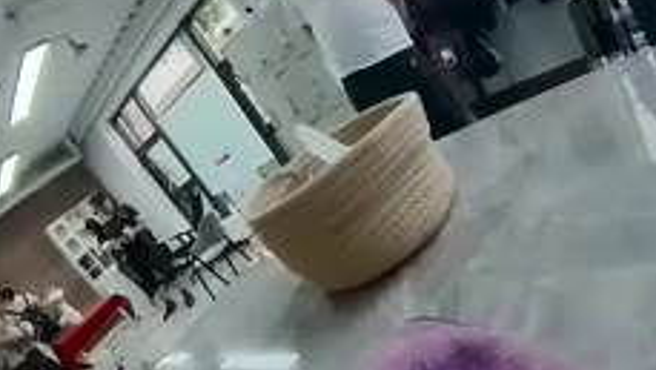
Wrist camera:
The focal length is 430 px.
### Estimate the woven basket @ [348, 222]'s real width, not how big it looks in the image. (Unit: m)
0.088m

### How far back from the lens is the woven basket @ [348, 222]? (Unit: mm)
307mm

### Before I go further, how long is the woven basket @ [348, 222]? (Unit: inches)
5.9in

